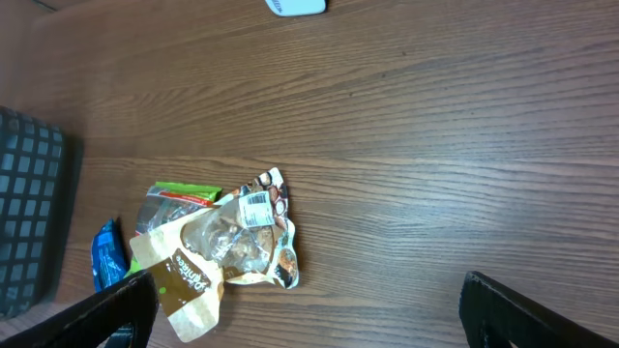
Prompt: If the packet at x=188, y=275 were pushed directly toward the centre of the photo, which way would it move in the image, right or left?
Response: Right

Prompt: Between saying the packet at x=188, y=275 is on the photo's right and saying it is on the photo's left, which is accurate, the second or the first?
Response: The second

